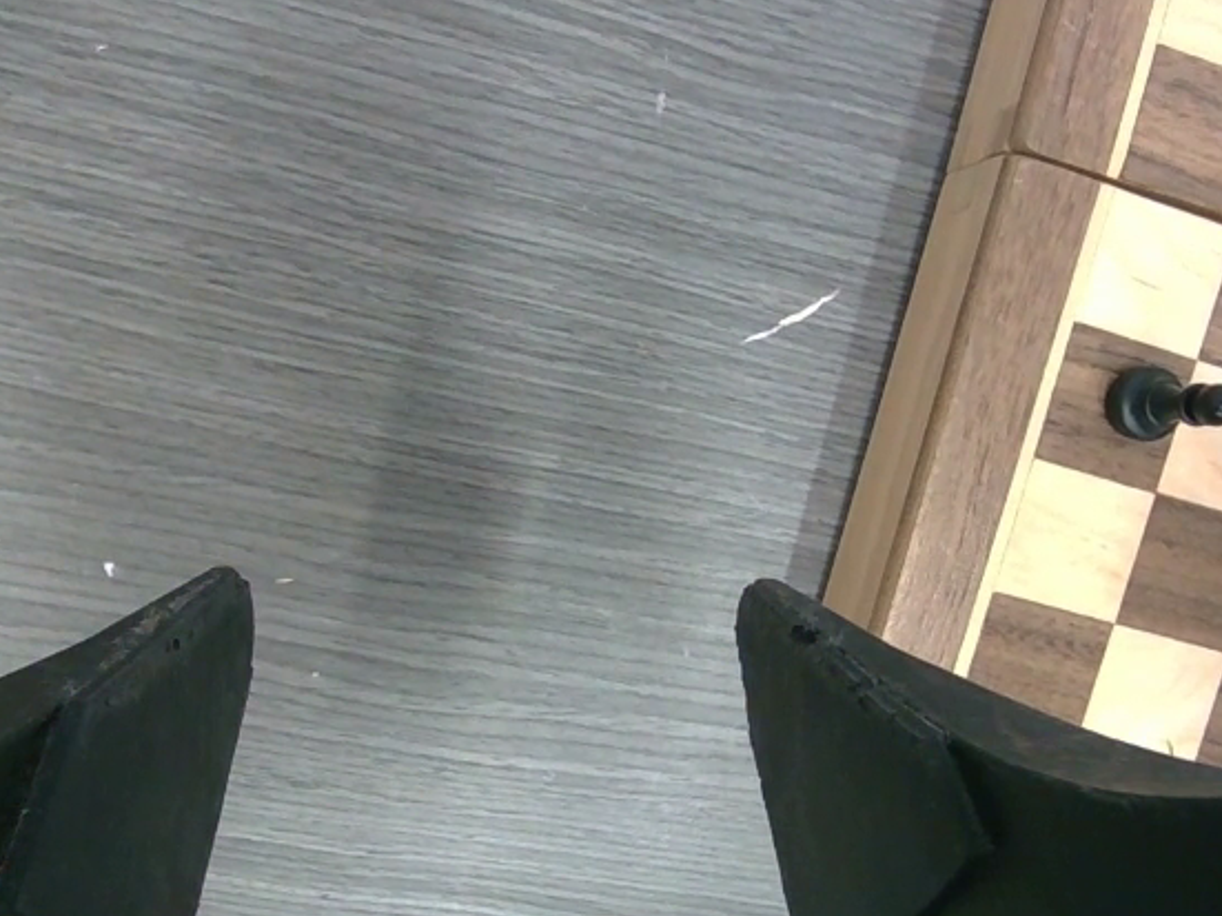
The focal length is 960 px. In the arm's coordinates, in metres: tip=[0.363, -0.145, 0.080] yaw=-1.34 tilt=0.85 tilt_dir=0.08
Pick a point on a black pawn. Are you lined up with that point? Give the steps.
Black pawn: at (1152, 404)
Where the gripper would land if lowered straight down: (449, 560)
Error right in the picture ≈ 0.142 m
Error up in the picture ≈ 0.032 m
Picture right, in the arm's axes = (cos(yaw), sin(yaw)) = (cos(-1.34), sin(-1.34)) = (0.229, -0.973)
Picture up, in the arm's axes = (-sin(yaw), cos(yaw)) = (0.973, 0.229)
Move = error right × picture right + error up × picture up = 0.142 × (0.229, -0.973) + 0.032 × (0.973, 0.229) = (0.064, -0.131) m
New position = tip + move = (0.363, -0.145) + (0.064, -0.131) = (0.427, -0.276) m
Distance to move = √(0.064² + (-0.131)²) = 0.146 m
Lined up (within 0.02 m)? 0.146 ≥ 0.02, so no
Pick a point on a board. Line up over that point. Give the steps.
Board: at (1078, 560)
Where the gripper would land if lowered straight down: (449, 560)
Error right in the picture ≈ 0.132 m
Error up in the picture ≈ 0.000 m
Picture right, in the arm's axes = (cos(yaw), sin(yaw)) = (cos(-1.34), sin(-1.34)) = (0.229, -0.973)
Picture up, in the arm's axes = (-sin(yaw), cos(yaw)) = (0.973, 0.229)
Move = error right × picture right + error up × picture up = 0.132 × (0.229, -0.973) + 0.000 × (0.973, 0.229) = (0.030, -0.128) m
New position = tip + move = (0.363, -0.145) + (0.030, -0.128) = (0.393, -0.273) m
Distance to move = √(0.030² + (-0.128)²) = 0.131 m
Lined up already (within 0.02 m)? 0.131 ≥ 0.02, so no
